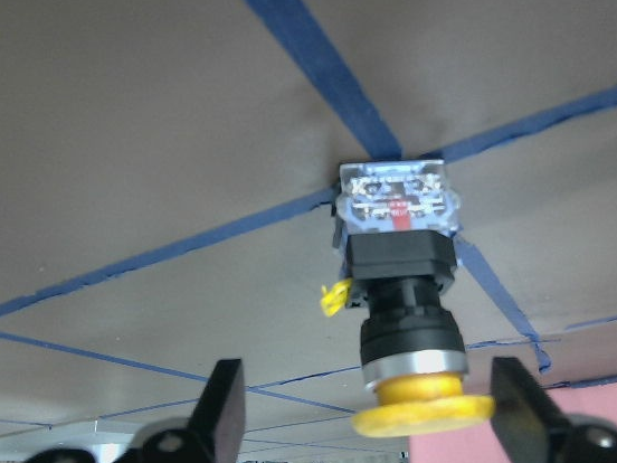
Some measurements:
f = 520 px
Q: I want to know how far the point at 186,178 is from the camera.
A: Roughly 0.163m
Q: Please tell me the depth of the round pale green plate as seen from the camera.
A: Not visible
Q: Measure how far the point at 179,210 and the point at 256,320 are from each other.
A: Roughly 0.125m
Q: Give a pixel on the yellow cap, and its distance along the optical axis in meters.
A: 421,407, 0.122m
